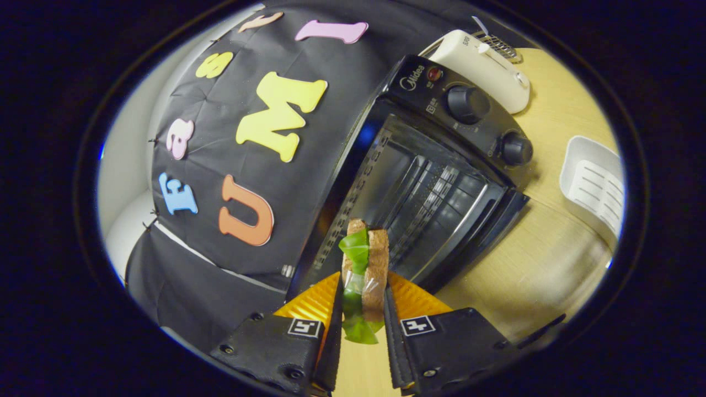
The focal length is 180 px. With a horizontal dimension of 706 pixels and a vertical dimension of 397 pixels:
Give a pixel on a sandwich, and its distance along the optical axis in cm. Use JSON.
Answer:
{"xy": [364, 270], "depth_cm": 11.6}

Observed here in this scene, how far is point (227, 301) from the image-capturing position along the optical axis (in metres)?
0.561

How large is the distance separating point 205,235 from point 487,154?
94.7 cm

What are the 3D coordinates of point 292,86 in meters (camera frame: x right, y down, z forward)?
(-0.221, -0.462, 0.467)

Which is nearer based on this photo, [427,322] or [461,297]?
[427,322]

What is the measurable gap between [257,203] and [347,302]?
0.635m

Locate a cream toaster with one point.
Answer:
[485, 66]

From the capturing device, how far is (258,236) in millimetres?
634

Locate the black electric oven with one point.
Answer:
(441,165)

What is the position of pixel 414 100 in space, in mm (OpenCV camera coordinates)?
(41, -80, 99)

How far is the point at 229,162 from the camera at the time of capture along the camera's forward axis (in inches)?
22.40

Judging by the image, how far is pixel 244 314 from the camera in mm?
569

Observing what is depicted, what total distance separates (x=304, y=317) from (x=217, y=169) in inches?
30.48

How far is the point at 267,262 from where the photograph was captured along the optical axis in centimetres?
64.2

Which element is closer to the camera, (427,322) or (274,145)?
(427,322)

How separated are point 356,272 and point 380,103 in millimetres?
138

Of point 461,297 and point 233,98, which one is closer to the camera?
point 461,297

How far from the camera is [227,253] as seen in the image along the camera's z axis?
609mm

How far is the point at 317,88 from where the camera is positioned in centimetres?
47.4

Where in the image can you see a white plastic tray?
[593,187]

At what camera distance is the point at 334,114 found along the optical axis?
51.9 centimetres
